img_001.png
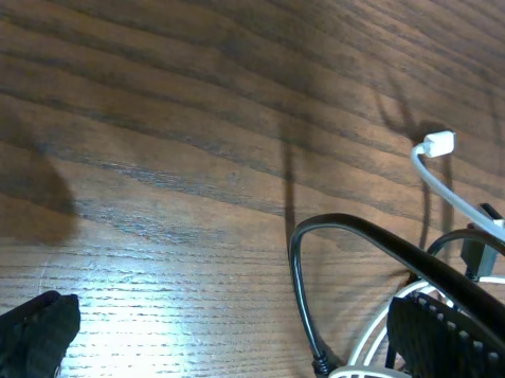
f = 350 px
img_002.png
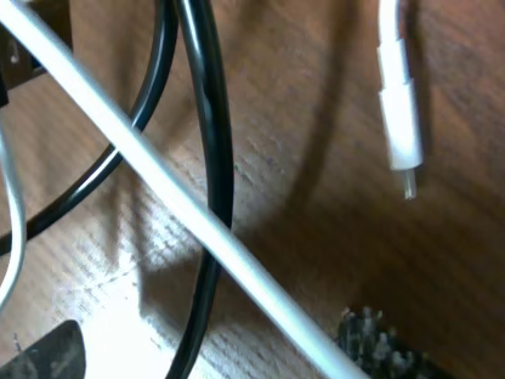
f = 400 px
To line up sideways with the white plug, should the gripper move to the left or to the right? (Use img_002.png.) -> right
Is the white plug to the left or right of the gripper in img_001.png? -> right
